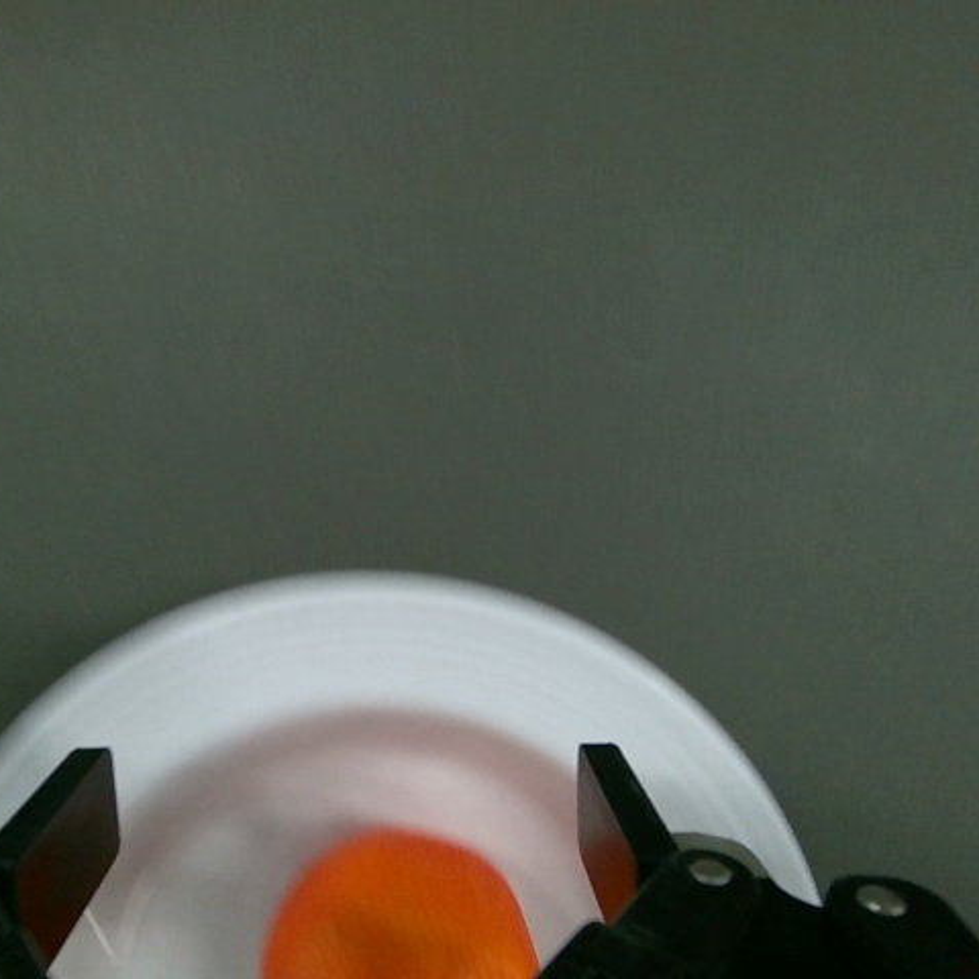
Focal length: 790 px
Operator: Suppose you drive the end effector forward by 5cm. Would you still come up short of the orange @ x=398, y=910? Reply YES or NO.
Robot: NO
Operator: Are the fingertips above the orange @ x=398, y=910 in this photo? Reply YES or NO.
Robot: YES
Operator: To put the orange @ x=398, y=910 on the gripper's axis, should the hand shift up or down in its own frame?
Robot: down
